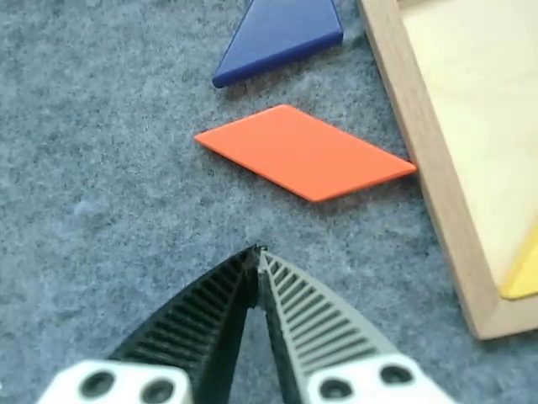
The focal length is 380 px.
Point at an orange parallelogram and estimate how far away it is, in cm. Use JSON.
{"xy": [305, 155], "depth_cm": 12.4}
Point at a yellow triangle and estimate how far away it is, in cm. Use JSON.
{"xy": [519, 284], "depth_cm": 11.2}
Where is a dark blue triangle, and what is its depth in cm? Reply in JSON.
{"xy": [279, 33], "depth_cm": 12.8}
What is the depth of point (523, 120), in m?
0.12
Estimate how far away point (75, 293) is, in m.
0.14
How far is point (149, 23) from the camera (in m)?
0.14
